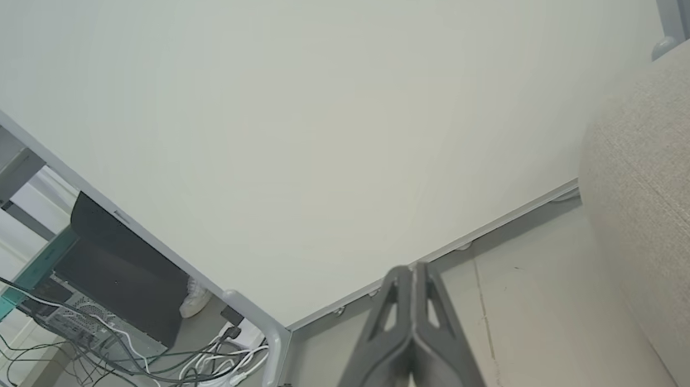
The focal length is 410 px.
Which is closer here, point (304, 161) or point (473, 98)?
point (473, 98)

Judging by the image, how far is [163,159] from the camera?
0.782 meters

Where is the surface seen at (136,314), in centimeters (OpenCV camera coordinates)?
(-75.2, 44.6, 155.0)

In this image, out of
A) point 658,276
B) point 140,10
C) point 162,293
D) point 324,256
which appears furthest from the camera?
point 162,293

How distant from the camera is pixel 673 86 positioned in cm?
32.1

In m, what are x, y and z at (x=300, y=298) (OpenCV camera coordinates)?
(-0.102, 0.245, 0.941)

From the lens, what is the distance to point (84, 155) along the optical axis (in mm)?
790

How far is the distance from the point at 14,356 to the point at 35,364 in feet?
0.464

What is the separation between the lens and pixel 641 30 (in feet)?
1.956

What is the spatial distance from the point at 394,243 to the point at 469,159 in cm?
23.6

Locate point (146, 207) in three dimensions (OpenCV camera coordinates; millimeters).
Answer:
(-376, 32, 840)

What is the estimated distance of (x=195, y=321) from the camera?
1636mm

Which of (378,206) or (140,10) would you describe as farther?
(378,206)

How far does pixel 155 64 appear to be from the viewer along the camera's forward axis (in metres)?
0.698

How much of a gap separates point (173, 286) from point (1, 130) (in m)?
0.966

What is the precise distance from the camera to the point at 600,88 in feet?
2.116

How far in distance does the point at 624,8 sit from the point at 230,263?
853 millimetres

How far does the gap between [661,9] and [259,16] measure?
0.607 m

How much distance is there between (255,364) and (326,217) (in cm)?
55.7

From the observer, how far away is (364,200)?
2.601 ft

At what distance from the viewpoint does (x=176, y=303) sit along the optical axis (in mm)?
1713

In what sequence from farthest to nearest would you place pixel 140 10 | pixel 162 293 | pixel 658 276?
pixel 162 293 > pixel 140 10 > pixel 658 276

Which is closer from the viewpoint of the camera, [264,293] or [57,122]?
[57,122]
